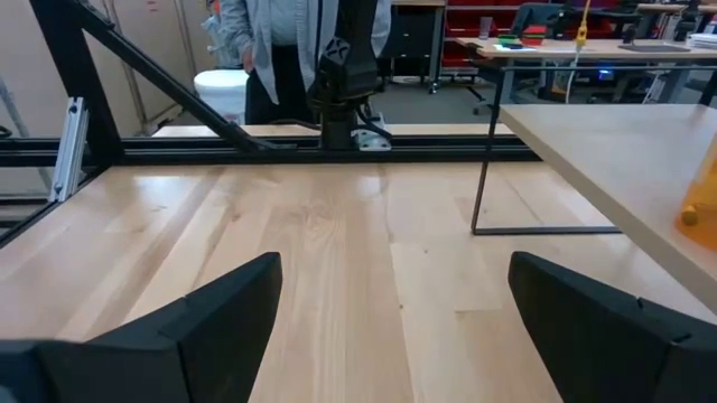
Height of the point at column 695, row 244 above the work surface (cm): 14.5
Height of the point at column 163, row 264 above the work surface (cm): 0.0
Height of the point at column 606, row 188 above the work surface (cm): 14.5
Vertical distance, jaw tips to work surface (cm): 16.9
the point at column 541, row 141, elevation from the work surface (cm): 14.4
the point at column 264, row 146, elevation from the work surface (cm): 2.5
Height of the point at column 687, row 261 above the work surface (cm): 14.5
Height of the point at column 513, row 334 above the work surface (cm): 0.0
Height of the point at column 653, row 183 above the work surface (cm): 14.5
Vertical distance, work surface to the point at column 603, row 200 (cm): 14.1
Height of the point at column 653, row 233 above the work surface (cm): 14.5
